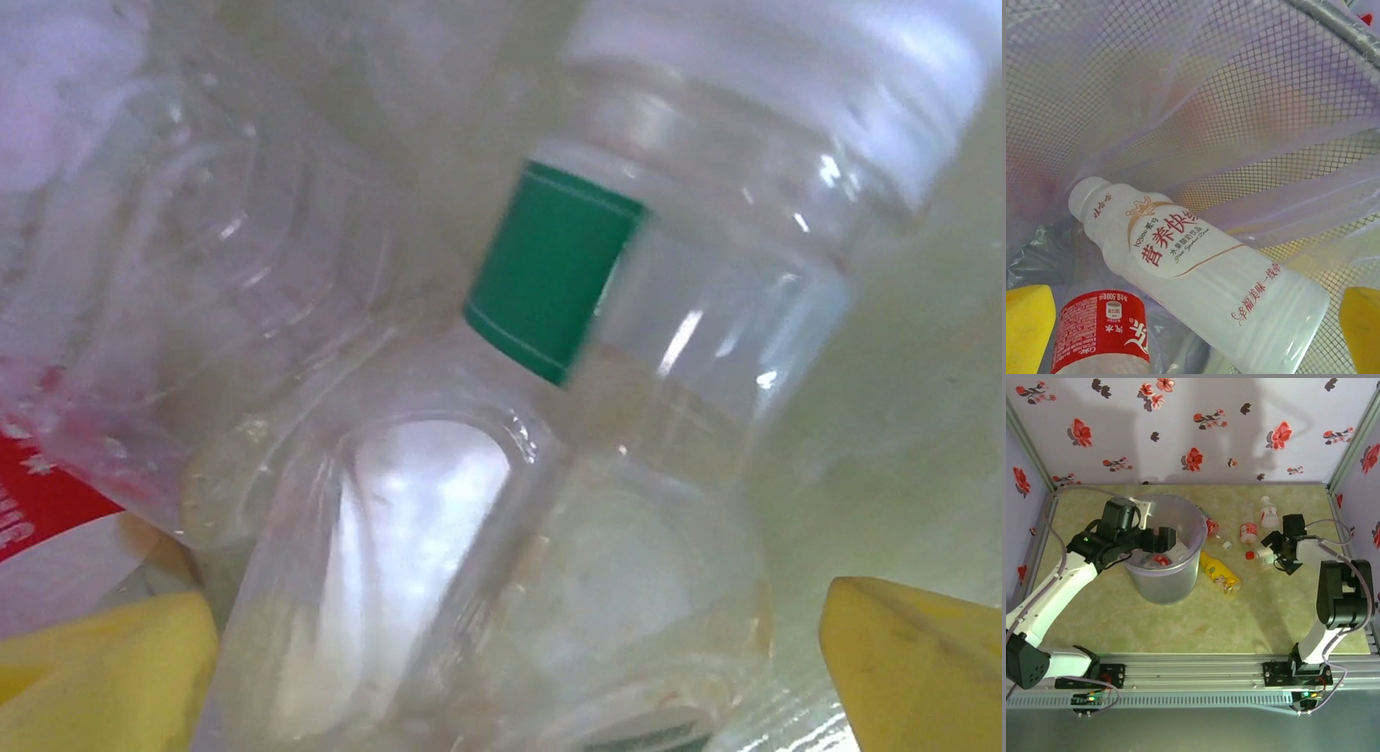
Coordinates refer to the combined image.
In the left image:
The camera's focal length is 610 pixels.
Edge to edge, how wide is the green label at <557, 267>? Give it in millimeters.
Close to 23 millimeters.
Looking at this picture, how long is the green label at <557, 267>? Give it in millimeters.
Somewhere around 34 millimeters.
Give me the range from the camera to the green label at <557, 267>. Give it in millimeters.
I'd estimate 109 millimeters.
